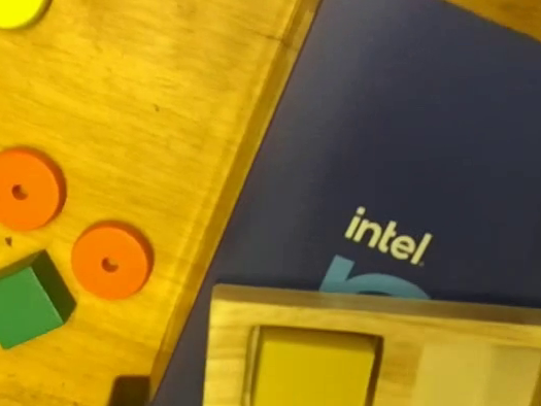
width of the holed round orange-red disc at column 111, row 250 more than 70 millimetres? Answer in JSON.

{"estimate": false}

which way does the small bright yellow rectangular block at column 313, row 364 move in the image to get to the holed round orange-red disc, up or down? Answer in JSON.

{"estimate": "up"}

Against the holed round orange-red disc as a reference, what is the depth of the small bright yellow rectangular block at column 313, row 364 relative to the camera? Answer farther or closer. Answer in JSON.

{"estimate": "closer"}

